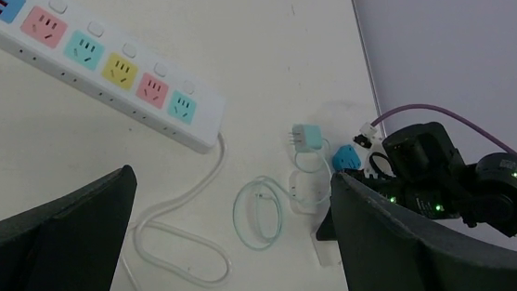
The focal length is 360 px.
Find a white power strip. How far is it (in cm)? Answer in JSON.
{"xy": [0, 3], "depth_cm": 33.4}
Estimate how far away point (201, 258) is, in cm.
44.8
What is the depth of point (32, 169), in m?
0.35
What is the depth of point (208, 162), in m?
0.49
